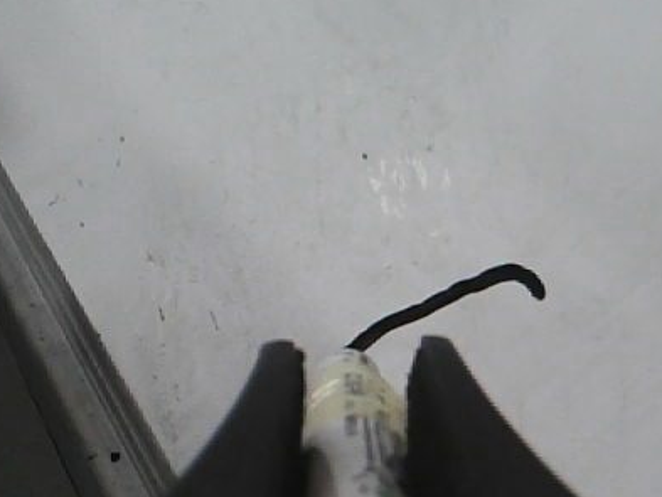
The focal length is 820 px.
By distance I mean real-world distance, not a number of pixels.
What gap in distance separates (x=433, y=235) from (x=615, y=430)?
5.9 cm

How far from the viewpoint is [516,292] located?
18.6cm

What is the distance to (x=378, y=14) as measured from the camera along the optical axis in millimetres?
218

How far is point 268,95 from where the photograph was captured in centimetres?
23.2

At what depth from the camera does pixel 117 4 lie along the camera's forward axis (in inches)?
10.68

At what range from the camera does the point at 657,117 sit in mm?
175

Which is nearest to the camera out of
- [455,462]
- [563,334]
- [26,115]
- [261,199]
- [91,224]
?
[455,462]

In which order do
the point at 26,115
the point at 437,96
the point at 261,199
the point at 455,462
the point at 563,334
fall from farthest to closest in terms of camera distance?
the point at 26,115
the point at 261,199
the point at 437,96
the point at 563,334
the point at 455,462

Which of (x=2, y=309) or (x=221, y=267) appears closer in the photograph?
(x=221, y=267)

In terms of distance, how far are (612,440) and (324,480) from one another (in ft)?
0.33

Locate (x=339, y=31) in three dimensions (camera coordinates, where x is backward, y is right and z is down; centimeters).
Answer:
(-22.3, 0.2, -6.0)

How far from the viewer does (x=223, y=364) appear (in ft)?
0.73

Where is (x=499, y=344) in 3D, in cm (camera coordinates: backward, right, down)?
(-18.6, 3.8, 2.1)

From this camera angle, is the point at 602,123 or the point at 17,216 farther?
the point at 17,216

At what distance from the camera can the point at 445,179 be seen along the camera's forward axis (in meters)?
0.20

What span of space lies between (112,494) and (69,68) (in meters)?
0.14

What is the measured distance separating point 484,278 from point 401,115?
0.158ft

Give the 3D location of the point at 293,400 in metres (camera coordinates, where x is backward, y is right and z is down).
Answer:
(-0.097, -0.004, 0.017)

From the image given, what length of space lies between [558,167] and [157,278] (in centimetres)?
11.8

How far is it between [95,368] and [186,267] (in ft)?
0.13

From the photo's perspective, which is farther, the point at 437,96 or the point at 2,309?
the point at 2,309

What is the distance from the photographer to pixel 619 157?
0.18 m

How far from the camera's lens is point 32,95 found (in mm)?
283
